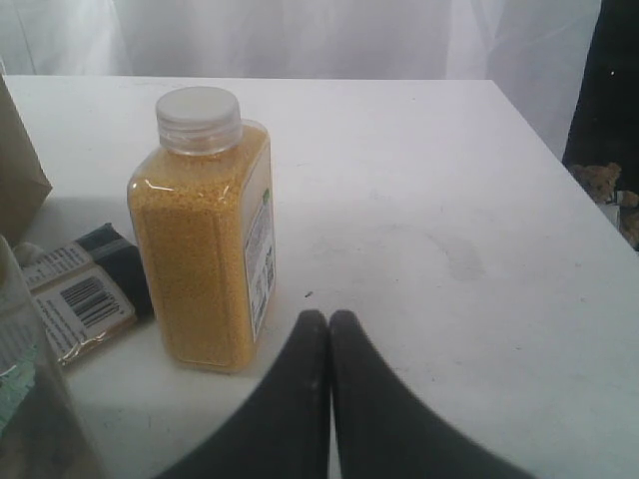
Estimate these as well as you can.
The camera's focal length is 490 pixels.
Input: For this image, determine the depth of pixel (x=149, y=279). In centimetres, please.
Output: 26.3 centimetres
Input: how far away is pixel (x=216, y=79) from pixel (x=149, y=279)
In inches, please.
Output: 19.7 inches
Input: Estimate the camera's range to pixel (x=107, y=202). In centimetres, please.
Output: 44.8 centimetres
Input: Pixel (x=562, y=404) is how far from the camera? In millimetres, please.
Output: 292 millimetres
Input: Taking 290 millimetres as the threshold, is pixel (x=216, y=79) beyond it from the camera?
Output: Yes
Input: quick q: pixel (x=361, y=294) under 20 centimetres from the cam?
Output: No
